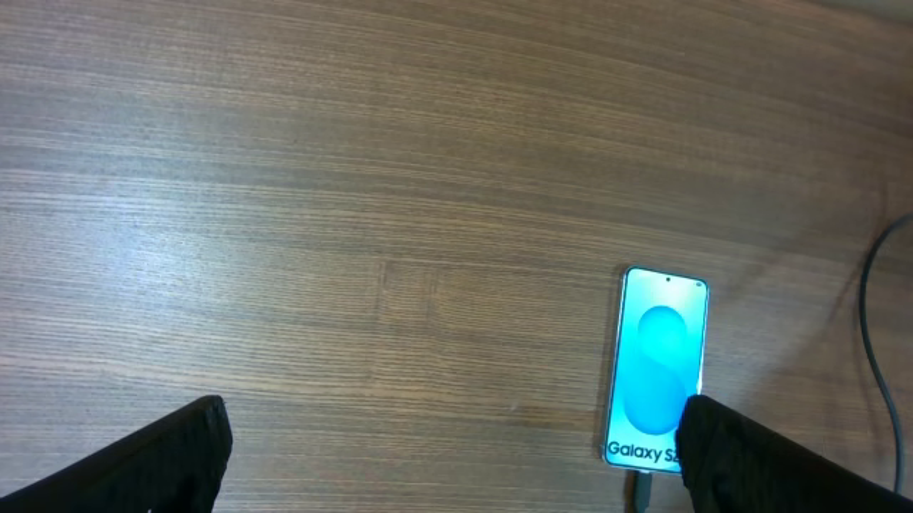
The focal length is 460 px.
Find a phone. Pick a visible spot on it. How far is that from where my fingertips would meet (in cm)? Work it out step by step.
Where the fingertips would meet: pixel (452, 421), depth ≈ 9.5 cm
Phone: pixel (664, 298), depth ≈ 34.9 cm
Forward = object depth − fingertip depth = 34.9 − 9.5 = 25.4 cm
Right of the fingertips ≈ 15.8 cm
Down from the fingertips ≈ -0.3 cm
Straight-line distance = √(forward² + right² + down²) = √(25.4² + 15.8² + (-0.3)²) = 29.9 cm
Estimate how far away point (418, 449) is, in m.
0.316
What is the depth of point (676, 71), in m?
0.385
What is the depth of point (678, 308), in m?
0.350
